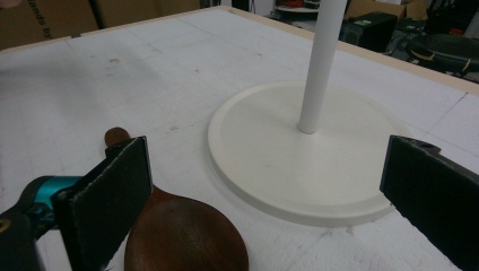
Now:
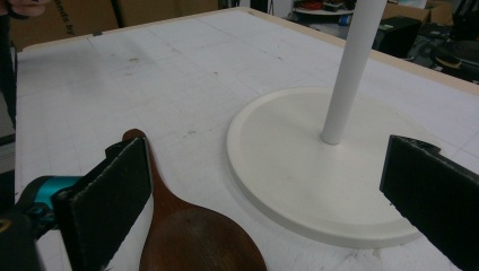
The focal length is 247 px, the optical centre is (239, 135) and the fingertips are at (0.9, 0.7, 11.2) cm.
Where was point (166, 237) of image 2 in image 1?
[150, 227]
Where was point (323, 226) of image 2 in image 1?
[300, 208]
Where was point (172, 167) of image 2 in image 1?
[155, 162]
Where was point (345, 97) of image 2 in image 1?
[317, 88]
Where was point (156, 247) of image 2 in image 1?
[140, 237]
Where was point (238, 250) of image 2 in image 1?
[220, 235]
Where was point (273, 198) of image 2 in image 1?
[253, 185]
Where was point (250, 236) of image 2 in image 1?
[231, 222]
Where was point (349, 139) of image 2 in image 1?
[325, 128]
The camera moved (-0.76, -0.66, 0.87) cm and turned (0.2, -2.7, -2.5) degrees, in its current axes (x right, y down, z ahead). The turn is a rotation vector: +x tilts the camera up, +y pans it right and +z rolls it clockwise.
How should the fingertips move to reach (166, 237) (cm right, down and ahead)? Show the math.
Match in image 1: (150, 227)
Lens distortion: small
With the camera's turn undone = (150, 227) rotated by (-0.2, 2.7, 2.5) degrees = (159, 223)
Shift in y = 223 - 237 = -14 px
Pixels from centre = 223 - 135 = 88 px
Depth = (focal length × move down - pixels from centre × move ahead) / shift = (247 × (-0.66) - 88 × 0.87) / (-14) = (-163.02 - 76.56) / (-14) = -239.58 / (-14) = 17.1 cm
Right of the camera = (x - centre x) × depth / focal length = (166 - 239) × 17.1 / 247 = -5.1 cm
Down from the camera = (y - centre y) × depth / focal length = (237 - 135) × 17.1 / 247 = 7.1 cm
From the fingertips = (right, down, depth) - fingertips = (-5.1, 7.1, 17.1) - (0.9, 0.7, 11.2) = (-6.0, 6.4, 5.9) cm
Between the fingers? no
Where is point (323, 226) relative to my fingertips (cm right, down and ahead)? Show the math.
Match in image 1: (300, 208)
Lens distortion: small
With the camera's turn undone = (300, 208) rotated by (-0.2, 2.7, 2.5) degrees = (309, 213)
Shift in x = 309 - 323 = -14 px
Pixels from centre = 309 - 239 = 70 px
Depth = (focal length × move right - pixels from centre × move ahead) / shift = (247 × (-0.76) - 70 × 0.87) / (-14) = (-187.72 - 60.9) / (-14) = -248.62 / (-14) = 17.8 cm
Right of the camera = (x - centre x) × depth / focal length = (323 - 239) × 17.8 / 247 = 6.1 cm
Down from the camera = (y - centre y) × depth / focal length = (226 - 135) × 17.8 / 247 = 6.6 cm
From the fingertips = (right, down, depth) - fingertips = (6.1, 6.6, 17.8) - (0.9, 0.7, 11.2) = (5.2, 5.9, 6.6) cm
Between the fingers? no
